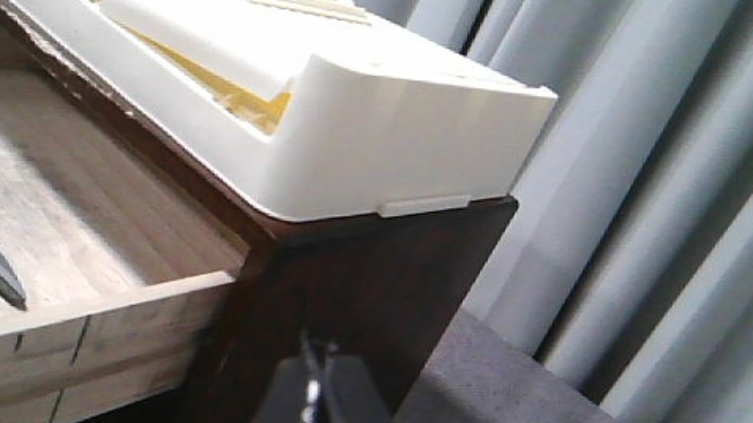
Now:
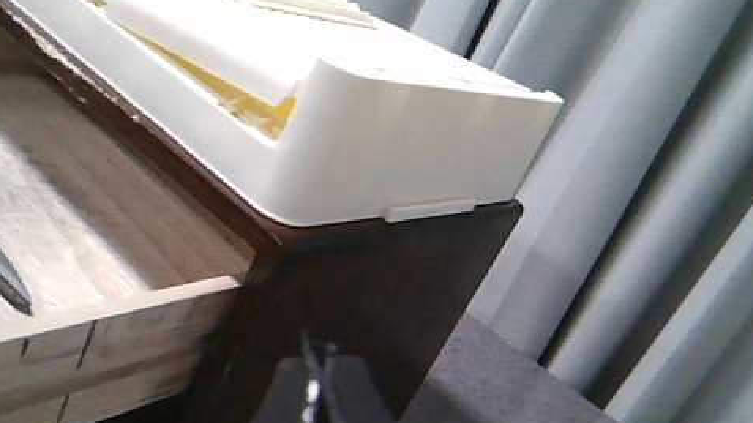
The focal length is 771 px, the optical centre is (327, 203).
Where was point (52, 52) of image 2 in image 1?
[47, 48]
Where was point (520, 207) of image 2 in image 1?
[515, 203]
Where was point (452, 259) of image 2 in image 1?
[447, 255]
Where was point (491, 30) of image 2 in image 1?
[487, 27]
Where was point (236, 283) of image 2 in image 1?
[230, 278]
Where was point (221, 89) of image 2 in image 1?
[216, 84]
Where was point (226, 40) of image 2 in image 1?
[220, 35]
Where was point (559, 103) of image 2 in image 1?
[554, 99]
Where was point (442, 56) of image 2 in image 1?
[437, 51]
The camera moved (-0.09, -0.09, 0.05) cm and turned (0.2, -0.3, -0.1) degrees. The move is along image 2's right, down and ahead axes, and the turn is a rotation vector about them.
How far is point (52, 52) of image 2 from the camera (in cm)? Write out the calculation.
Same point in image 1: (47, 48)
Lens distortion: small
Corrected for the turn = (47, 48) rotated by (-0.2, 0.3, 0.1) degrees = (52, 51)
Parallax in y = 51 − 52 = -1 px, too small to triangulate
Depth by eye ≈ 39.6 cm
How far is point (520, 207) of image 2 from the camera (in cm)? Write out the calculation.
Same point in image 1: (515, 203)
Lens distortion: small
Corrected for the turn = (515, 203) rotated by (-0.2, 0.3, 0.1) degrees = (519, 206)
Parallax in x = 519 − 520 = -1 px, too small to triangulate
Depth by eye ≈ 50.6 cm
